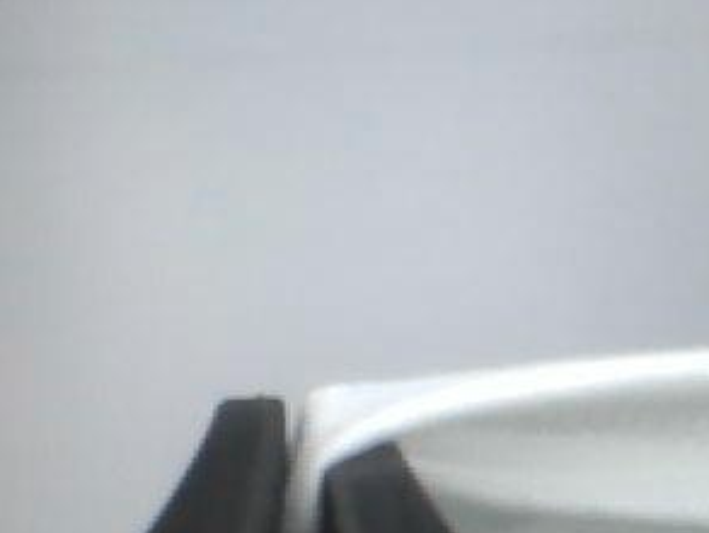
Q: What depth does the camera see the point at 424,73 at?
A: 2.41 m
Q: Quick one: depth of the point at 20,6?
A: 2.47 m
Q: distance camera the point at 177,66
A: 2.35 m
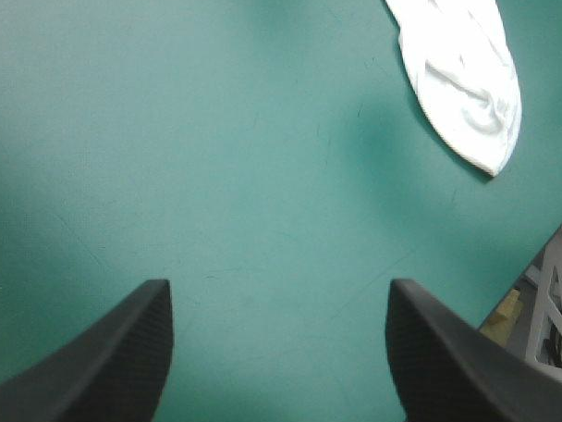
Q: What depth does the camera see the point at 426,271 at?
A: 0.43 m
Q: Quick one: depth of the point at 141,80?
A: 0.49 m
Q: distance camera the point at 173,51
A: 0.51 m
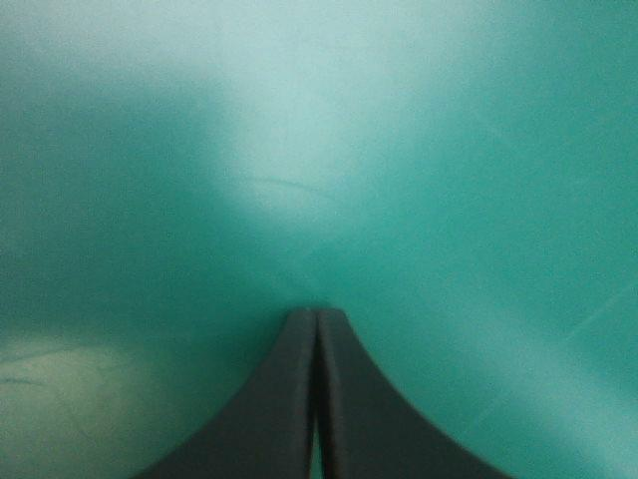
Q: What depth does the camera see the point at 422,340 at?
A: 0.13 m
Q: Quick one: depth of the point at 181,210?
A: 0.11 m
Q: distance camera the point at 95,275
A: 0.11 m
